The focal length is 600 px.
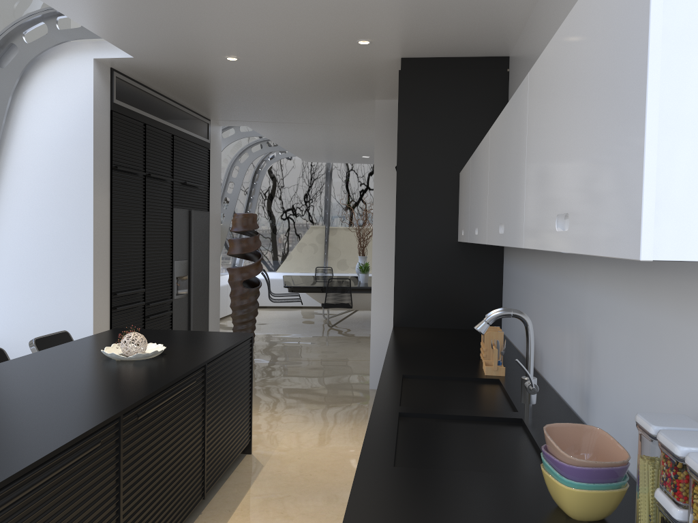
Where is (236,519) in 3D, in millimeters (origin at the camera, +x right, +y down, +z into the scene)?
(-606, 1398, 3267)

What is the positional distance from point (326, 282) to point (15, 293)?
5.74 m

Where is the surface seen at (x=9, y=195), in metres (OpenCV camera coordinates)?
(-2.74, -0.54, 4.89)

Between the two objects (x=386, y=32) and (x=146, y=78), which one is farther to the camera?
(x=146, y=78)

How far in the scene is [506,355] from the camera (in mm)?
3570

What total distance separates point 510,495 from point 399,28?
315cm

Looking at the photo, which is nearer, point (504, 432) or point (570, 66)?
point (570, 66)

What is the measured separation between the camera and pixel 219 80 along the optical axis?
5.34 meters

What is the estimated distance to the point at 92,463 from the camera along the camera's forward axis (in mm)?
2133

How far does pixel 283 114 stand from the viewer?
683 cm

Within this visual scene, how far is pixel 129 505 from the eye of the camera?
7.96ft

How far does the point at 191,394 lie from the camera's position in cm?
308

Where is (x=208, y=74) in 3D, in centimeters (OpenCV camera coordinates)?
(-120, -160, 516)

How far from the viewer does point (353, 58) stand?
4.63 meters

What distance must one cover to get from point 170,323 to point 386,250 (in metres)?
2.36

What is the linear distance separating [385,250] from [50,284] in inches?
119

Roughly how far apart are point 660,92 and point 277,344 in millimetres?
7880

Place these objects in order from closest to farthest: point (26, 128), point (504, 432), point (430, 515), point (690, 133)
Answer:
point (690, 133), point (430, 515), point (504, 432), point (26, 128)

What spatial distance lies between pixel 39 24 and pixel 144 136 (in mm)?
1239

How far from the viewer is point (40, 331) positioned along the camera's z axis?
4897 mm

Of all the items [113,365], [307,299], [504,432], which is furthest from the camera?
[307,299]

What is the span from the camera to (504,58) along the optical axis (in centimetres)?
448

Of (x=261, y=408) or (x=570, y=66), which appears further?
(x=261, y=408)
